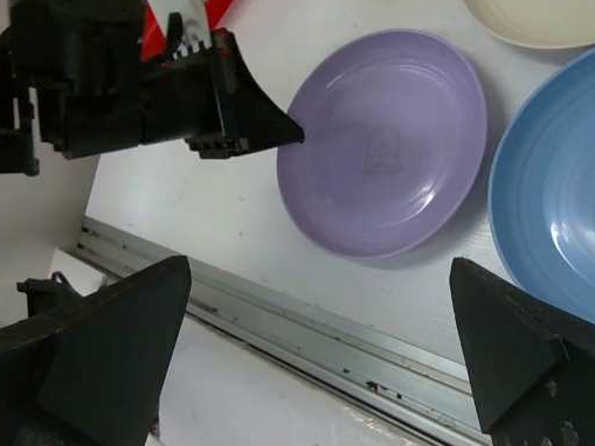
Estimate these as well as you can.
Input: Suppose the image were accidentally flipped top-to-bottom. On which side of centre would the blue plate at 594,192 then be, right or left?
A: left
B: right
Output: B
Input: If a pan meant to centre the blue plate at 594,192 went the right way but far too far, which edge of the view would the blue plate at 594,192 drift toward, right or left?
A: left
B: right
Output: A
Input: The purple plate at 391,110 would fall on which page of a book spread, right or left, if the image is printed mirrored?
A: right
B: left
Output: B
